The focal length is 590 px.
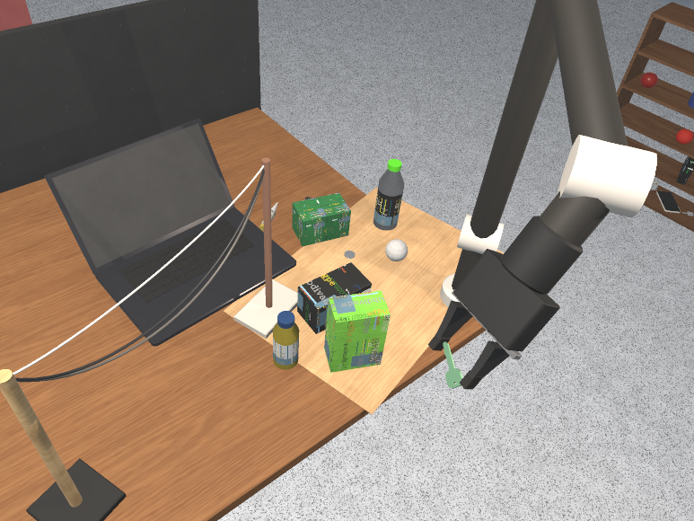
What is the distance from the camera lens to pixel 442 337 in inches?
27.22

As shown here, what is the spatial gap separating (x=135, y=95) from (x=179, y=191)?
1.092 ft

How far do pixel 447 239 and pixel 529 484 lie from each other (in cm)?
92.4

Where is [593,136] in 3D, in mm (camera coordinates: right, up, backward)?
(245, 122, -590)

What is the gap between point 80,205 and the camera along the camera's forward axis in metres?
1.18

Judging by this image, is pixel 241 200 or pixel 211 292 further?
pixel 241 200

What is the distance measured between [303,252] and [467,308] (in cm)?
69.0

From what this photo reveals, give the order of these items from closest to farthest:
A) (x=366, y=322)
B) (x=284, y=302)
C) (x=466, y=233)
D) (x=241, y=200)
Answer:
(x=366, y=322)
(x=466, y=233)
(x=284, y=302)
(x=241, y=200)

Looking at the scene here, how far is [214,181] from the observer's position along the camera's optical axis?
135.6cm

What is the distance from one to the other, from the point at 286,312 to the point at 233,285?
0.746ft

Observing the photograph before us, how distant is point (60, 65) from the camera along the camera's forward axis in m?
1.30

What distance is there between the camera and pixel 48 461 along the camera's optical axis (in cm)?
77.9

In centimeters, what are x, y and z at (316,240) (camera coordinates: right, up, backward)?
(-6.9, 4.5, -133.8)

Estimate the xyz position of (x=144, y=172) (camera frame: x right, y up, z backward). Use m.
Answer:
(-0.428, 0.185, -1.258)

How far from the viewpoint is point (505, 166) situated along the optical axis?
0.96 metres

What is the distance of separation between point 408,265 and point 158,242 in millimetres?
550

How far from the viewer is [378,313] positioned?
1.02 meters

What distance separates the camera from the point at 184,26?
1.44 m

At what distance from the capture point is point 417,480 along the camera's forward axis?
1.82 meters

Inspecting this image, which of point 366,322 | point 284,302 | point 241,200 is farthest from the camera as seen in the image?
point 241,200

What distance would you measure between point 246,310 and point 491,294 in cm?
64.1

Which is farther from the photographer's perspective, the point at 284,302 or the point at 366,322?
the point at 284,302
